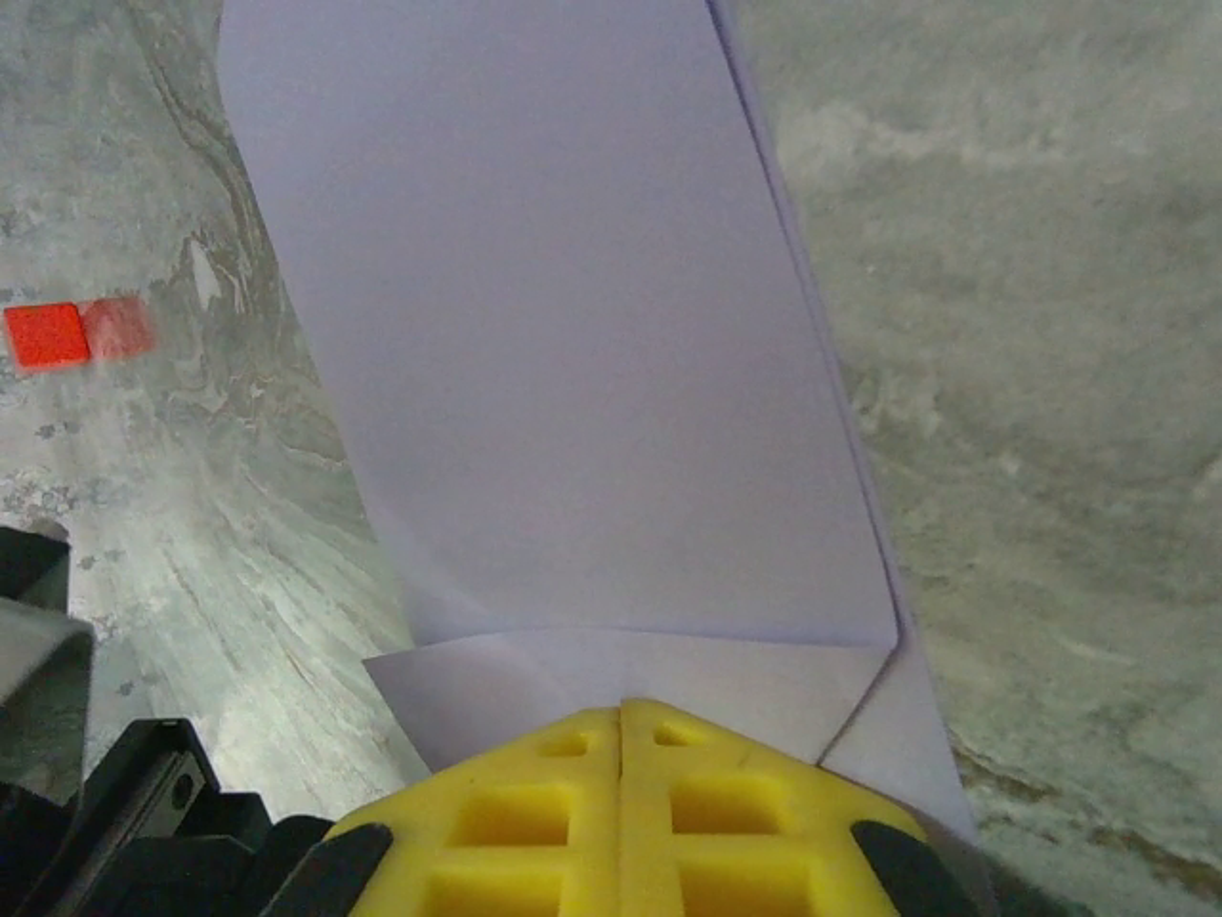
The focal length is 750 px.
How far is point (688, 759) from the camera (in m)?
0.07
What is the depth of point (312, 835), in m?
0.12
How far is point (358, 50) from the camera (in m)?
0.11
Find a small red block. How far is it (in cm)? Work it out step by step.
Position in the image: (44, 333)
Opposite edges: (43, 307), (51, 368)
Apparent size = sqrt((51 - 43)**2 + (368 - 307)**2) = 62 px
True size ~ 3.0 cm
Depth = focal length * true size / apparent size = 750 * 3.0 / 62 = 36.3 cm
